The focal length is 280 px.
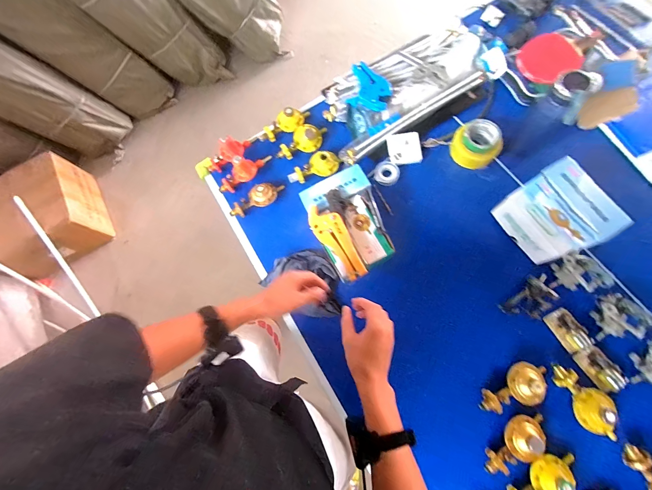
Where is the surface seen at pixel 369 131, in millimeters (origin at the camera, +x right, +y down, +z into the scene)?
(127, -328, 810)

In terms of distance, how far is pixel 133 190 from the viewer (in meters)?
1.60

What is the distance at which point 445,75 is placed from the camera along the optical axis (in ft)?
2.65

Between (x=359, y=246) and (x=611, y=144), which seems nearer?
(x=359, y=246)

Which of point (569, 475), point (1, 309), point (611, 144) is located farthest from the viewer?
point (1, 309)

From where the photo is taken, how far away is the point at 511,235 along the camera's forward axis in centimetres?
71.5

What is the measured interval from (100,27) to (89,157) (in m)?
0.67

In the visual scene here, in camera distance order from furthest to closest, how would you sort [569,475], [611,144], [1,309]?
1. [1,309]
2. [611,144]
3. [569,475]

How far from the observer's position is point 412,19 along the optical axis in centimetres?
179.7

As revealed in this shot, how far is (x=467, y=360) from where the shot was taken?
27.46 inches

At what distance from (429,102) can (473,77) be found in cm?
17.1

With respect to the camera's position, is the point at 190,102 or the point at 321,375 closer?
the point at 321,375

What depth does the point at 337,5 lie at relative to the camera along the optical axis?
1.88 metres

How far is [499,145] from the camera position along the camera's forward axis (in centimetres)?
76.3

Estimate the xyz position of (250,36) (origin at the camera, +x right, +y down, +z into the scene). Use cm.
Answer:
(-44.6, -123.5, 166.5)

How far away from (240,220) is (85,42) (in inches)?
50.61

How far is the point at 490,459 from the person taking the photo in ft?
1.91

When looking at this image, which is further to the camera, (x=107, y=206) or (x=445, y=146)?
(x=107, y=206)

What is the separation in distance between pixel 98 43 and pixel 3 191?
34.83 inches

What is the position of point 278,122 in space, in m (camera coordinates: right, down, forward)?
(-0.146, -0.373, 0.856)

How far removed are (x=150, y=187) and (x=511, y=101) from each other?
1728mm

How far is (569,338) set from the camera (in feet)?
2.10

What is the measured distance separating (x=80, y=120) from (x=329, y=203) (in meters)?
1.61
